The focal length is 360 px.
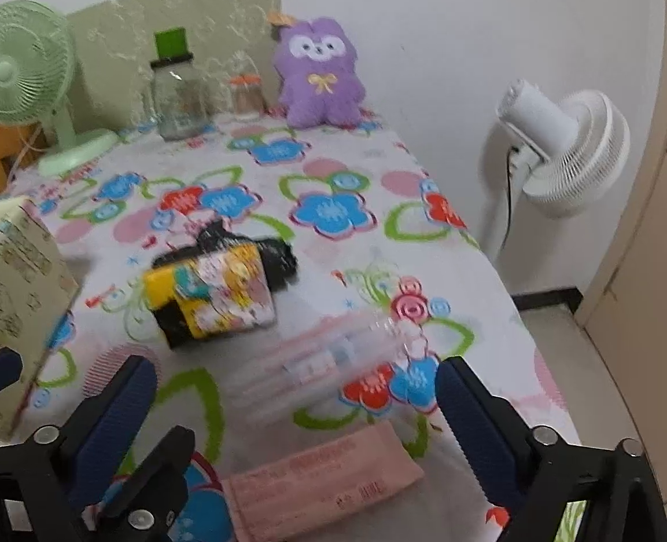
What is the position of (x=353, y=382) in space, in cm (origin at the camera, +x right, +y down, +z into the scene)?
(1.2, 6.4, 19.8)

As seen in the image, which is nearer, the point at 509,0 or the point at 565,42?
the point at 509,0

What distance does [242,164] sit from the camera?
0.423 metres

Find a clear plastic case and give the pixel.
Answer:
(327,362)

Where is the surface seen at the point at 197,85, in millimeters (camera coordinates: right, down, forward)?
(-209, -295, 479)

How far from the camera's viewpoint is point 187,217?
0.330 metres

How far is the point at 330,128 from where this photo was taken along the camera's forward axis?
1.713 feet

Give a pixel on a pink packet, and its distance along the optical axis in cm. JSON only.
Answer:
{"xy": [327, 489], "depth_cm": 14.2}

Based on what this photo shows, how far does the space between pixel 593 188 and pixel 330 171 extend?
1.509ft

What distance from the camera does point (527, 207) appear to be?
0.877m

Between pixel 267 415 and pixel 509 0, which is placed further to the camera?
pixel 509 0

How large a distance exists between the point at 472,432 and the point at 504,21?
0.794 m

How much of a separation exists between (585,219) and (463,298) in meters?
0.996

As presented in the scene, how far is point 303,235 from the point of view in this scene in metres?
0.305

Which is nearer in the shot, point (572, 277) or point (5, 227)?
point (5, 227)

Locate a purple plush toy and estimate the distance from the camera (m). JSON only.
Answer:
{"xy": [321, 78], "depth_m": 0.488}

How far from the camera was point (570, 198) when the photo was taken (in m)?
0.519

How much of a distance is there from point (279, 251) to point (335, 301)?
5.2 centimetres

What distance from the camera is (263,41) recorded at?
21.38 inches

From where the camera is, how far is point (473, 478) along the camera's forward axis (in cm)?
15.1

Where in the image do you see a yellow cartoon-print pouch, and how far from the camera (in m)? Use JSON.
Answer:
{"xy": [212, 298], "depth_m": 0.206}
